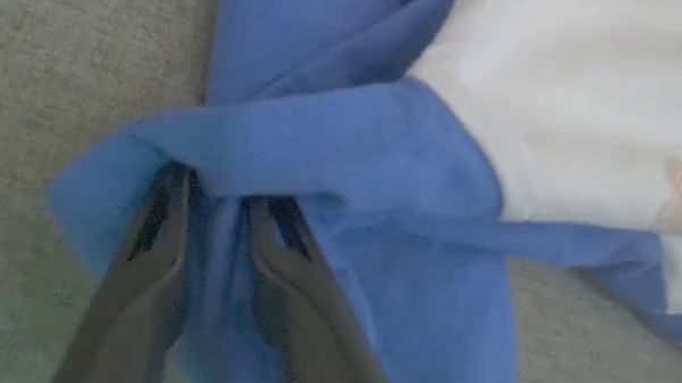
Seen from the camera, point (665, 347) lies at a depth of 22.1 centimeters.
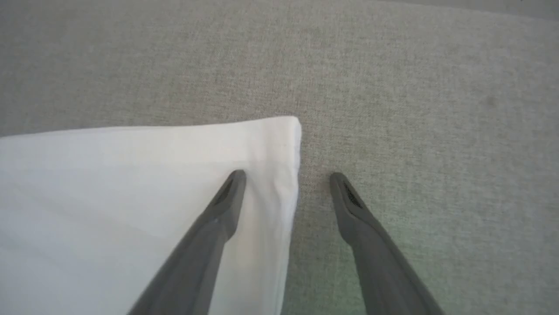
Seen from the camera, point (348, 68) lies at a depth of 11.7 centimeters.
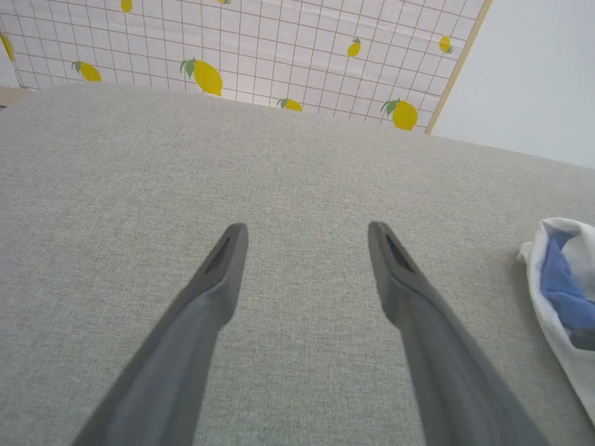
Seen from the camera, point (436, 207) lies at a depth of 29.3 centimeters.
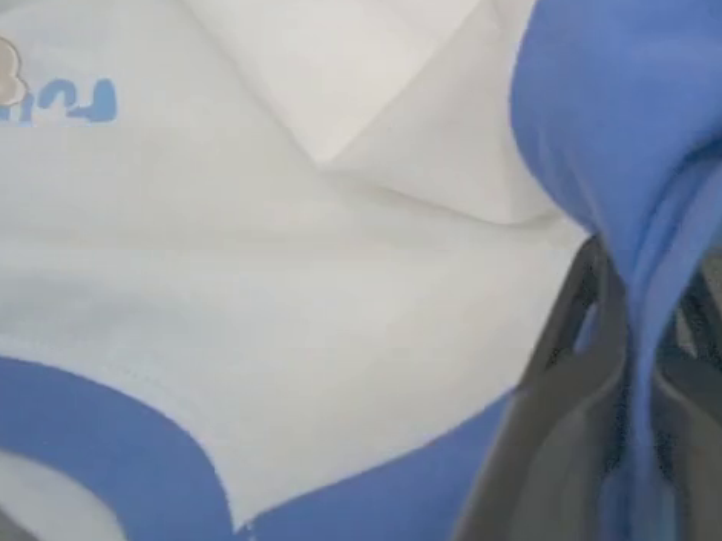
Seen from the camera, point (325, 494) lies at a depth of 16.7 centimeters.
